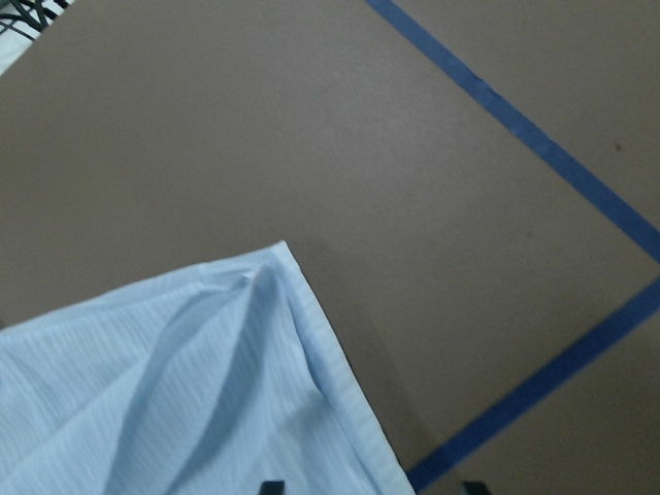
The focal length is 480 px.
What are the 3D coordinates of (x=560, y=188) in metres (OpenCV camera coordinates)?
(0.105, -0.026, 0.218)

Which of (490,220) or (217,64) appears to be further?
(217,64)

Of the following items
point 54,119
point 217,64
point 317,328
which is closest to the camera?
point 317,328

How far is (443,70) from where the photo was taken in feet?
0.821

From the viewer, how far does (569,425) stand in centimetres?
19.5

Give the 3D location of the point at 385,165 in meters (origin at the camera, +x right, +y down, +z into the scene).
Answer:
(0.028, -0.042, 0.248)

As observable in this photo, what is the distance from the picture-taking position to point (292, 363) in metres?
0.229

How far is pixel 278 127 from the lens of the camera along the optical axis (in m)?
0.275

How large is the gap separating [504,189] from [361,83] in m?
0.099

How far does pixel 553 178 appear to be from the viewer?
8.65 inches

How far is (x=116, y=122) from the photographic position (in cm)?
31.6

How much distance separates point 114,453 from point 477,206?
229 mm

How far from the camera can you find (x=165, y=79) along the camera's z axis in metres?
0.311

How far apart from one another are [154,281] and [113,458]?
0.097m

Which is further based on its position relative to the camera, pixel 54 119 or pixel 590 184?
pixel 54 119

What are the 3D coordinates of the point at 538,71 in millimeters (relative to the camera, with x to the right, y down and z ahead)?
(102, -86, 234)

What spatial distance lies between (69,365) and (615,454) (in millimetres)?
282

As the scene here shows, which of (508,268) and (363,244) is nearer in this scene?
(508,268)

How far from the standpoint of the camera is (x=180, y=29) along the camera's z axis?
317 millimetres

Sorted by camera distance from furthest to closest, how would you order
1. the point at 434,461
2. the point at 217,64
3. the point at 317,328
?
the point at 217,64
the point at 317,328
the point at 434,461

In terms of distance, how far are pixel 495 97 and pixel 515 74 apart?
0.015 meters

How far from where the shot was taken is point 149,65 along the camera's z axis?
0.319 metres

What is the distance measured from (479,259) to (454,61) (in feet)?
0.350
